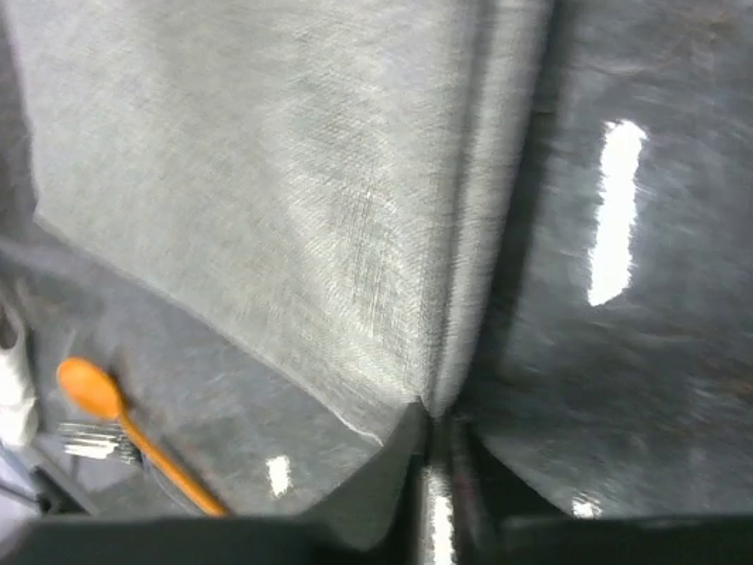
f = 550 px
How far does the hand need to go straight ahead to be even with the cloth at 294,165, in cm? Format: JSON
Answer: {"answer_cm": 6.0}
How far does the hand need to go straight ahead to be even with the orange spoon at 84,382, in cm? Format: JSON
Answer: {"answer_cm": 10.9}
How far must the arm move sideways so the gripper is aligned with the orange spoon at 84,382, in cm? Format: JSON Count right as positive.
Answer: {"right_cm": -20.7}
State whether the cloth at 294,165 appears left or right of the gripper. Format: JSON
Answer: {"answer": "left"}
